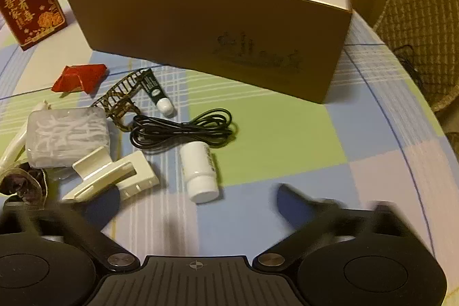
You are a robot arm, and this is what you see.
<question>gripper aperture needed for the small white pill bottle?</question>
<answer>27 millimeters.</answer>
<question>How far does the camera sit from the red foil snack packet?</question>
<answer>294 millimeters.</answer>
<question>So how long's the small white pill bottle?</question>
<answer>53 millimeters.</answer>
